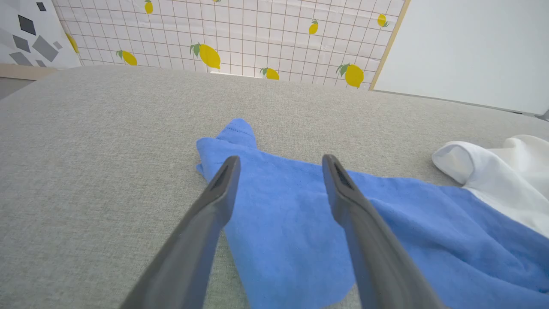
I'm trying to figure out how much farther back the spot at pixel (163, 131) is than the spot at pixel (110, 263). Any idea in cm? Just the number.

9.7

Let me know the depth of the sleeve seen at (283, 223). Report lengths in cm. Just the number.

15.7

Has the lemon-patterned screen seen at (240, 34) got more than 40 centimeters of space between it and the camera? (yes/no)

Yes

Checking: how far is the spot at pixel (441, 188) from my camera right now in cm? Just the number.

19.9

